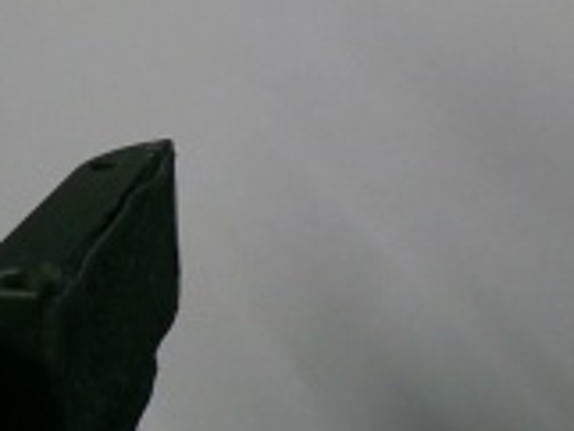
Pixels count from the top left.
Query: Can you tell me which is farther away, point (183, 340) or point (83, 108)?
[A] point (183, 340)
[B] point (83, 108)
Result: [B]
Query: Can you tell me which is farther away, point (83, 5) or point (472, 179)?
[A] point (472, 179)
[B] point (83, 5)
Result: [B]
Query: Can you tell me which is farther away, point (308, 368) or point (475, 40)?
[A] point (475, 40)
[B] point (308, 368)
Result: [A]
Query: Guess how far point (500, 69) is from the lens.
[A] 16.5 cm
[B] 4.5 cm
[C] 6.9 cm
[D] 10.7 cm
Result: [A]
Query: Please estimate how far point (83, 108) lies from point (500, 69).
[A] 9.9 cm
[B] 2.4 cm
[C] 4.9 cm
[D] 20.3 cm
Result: [A]
